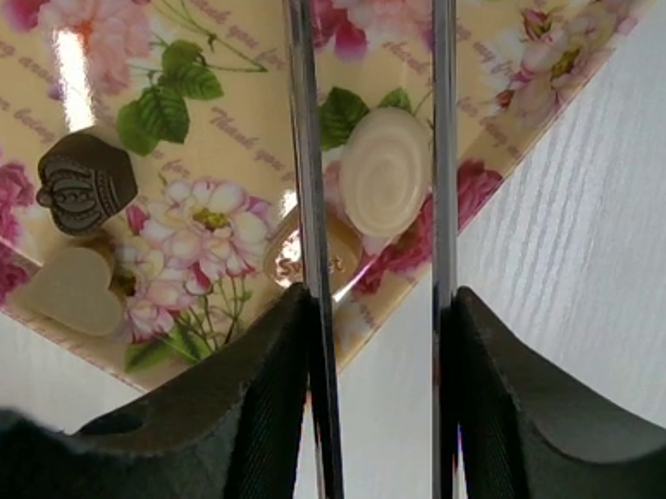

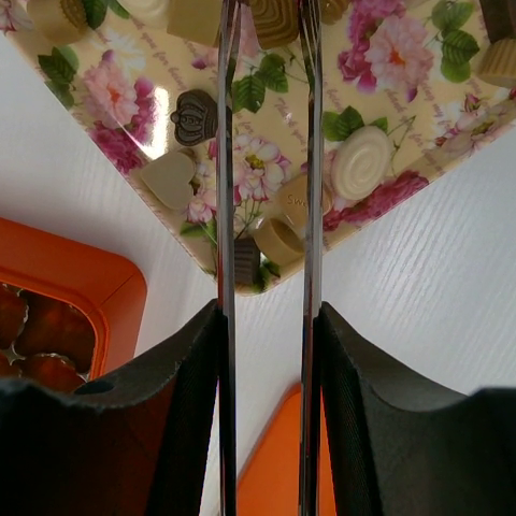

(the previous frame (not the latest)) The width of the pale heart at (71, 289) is 2.6 centimeters.
